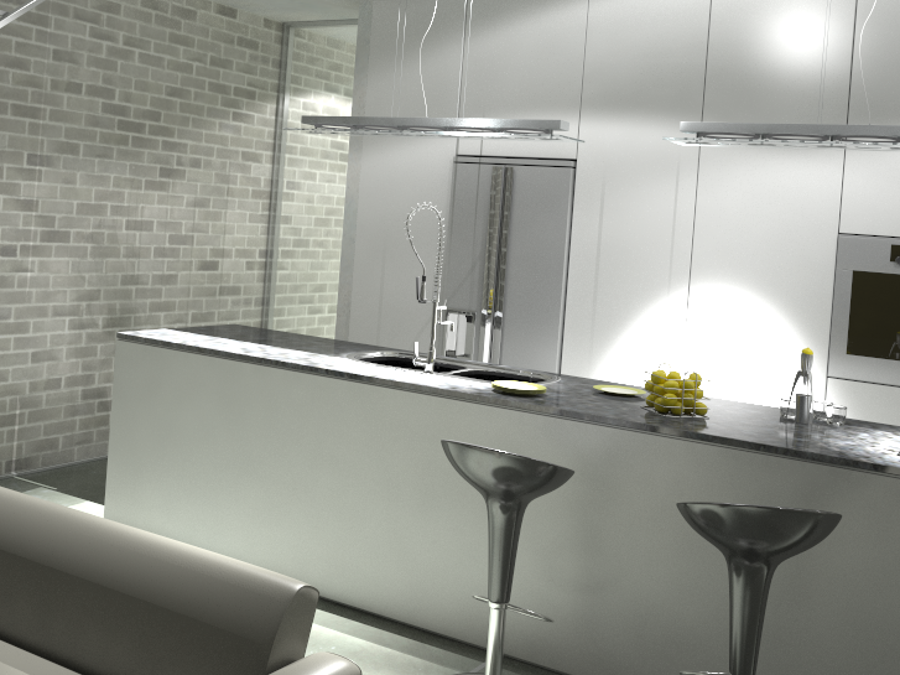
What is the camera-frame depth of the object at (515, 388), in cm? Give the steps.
Opposite edges: (491, 386), (546, 389)
Real size across the line of sight ≈ 21.8 cm
Size in pixels = sqrt((546 - 491)^2 + (389 - 386)^2) = 55 px
Focal length ≈ 1100 px
Depth = focal length * real size / size in pixels = 1100 * 21.8 / 55 = 436.0 cm
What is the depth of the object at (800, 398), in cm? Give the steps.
Opposite edges: (804, 347), (800, 424)
Real size across the line of sight ≈ 28.9 cm
Size in pixels = sqrt((804 - 800)^2 + (424 - 347)^2) = 77 px
Depth = focal length * real size / size in pixels = 1100 * 28.9 / 77 = 412.9 cm
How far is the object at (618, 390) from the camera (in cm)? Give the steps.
Opposite edges: (593, 387), (645, 392)
Real size across the line of sight ≈ 21.7 cm
Size in pixels = sqrt((645 - 593)^2 + (392 - 387)^2) = 52 px
Depth = focal length * real size / size in pixels = 1100 * 21.7 / 52 = 459.0 cm
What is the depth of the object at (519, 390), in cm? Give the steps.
Opposite edges: (492, 388), (545, 390)
Real size across the line of sight ≈ 21.2 cm
Size in pixels = sqrt((545 - 492)^2 + (390 - 388)^2) = 53 px
Depth = focal length * real size / size in pixels = 1100 * 21.2 / 53 = 440.0 cm
